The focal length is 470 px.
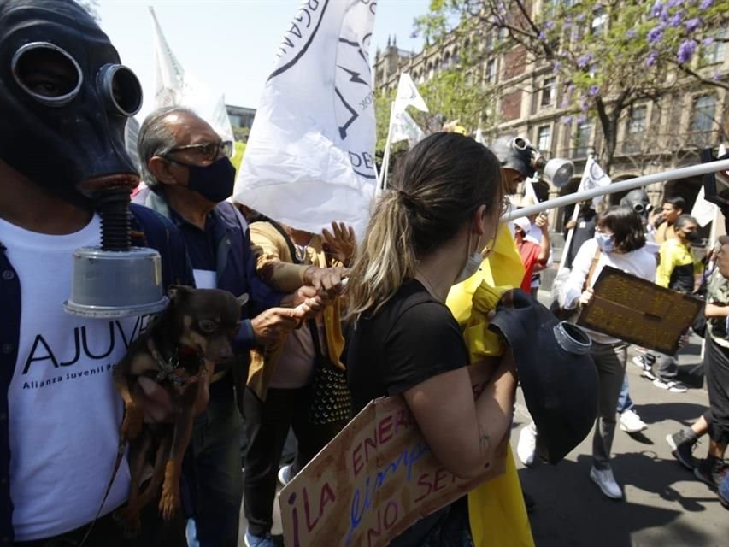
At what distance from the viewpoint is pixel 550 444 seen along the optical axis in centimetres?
122

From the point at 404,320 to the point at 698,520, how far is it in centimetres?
301

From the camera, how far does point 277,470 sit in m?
2.45

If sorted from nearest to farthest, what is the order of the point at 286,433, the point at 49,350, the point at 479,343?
the point at 49,350 → the point at 479,343 → the point at 286,433

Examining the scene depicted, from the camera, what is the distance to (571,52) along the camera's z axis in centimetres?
1188

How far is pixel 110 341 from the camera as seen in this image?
1091mm

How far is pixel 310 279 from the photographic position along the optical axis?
188cm

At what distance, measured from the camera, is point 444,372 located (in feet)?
3.74

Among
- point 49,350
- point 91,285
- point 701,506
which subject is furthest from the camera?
point 701,506

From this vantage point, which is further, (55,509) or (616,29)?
(616,29)

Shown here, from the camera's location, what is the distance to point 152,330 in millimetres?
1056

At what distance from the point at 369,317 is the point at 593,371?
59 cm

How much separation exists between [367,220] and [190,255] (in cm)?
84

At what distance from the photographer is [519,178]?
297cm

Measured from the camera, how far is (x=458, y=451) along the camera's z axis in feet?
3.85

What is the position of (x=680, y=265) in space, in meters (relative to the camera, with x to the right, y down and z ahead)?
(3.39, -0.09, 5.09)

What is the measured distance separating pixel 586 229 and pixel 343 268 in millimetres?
6218

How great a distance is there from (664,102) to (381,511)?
83.6 feet

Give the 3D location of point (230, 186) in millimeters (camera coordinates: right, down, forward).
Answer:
(-515, -333, 1818)

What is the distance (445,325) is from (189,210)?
117 centimetres

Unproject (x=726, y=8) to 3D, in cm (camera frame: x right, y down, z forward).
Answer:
(589, -431, 773)

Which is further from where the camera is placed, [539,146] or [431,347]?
[539,146]

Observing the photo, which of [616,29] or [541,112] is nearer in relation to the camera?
[616,29]
